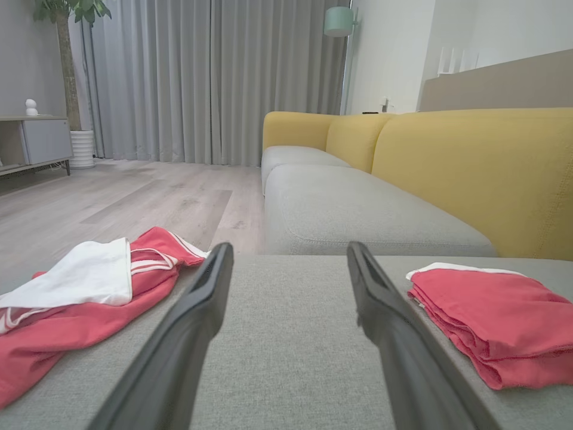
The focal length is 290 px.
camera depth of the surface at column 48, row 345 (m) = 0.2
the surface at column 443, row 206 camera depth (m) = 1.0
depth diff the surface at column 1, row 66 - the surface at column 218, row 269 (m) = 2.1
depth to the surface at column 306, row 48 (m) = 3.4
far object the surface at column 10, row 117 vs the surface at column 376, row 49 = surface at column 376, row 49
